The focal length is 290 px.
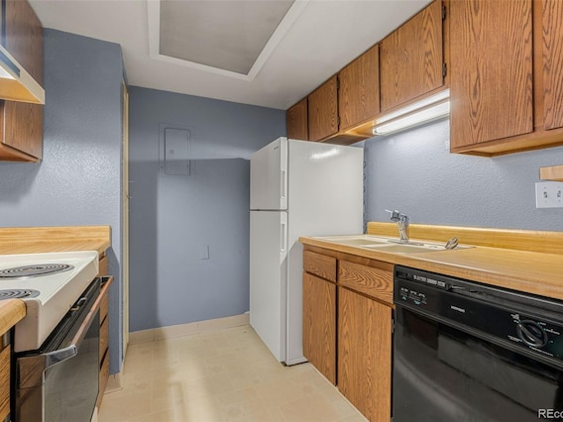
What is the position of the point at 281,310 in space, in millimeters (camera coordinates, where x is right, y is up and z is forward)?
(5, -722, 2096)

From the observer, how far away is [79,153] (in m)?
1.82

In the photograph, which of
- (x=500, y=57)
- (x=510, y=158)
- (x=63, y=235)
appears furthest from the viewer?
(x=63, y=235)

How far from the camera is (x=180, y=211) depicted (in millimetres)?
2627

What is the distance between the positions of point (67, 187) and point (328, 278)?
171 centimetres

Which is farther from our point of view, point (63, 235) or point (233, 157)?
point (233, 157)

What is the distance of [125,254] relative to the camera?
90.7 inches

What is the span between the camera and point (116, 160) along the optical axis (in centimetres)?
188

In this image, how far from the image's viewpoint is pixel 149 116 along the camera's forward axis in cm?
254

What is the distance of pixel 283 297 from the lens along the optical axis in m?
2.10

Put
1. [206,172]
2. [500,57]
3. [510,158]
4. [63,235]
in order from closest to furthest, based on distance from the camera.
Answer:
[500,57] < [510,158] < [63,235] < [206,172]

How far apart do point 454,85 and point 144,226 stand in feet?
7.95

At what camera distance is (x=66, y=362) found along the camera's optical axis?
36.2 inches

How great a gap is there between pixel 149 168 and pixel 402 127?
2.08 m

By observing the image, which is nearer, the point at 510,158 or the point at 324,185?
the point at 510,158

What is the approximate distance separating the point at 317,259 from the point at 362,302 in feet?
1.56

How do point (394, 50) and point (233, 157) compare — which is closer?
point (394, 50)

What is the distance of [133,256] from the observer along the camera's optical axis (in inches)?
97.3

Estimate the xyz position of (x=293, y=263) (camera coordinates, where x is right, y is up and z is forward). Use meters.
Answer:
(0.09, -0.38, 2.10)

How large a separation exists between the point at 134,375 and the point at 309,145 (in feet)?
6.62

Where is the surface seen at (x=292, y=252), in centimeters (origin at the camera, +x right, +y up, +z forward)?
(8, -30, 209)

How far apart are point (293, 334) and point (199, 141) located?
6.10 feet

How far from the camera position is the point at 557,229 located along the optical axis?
1264mm
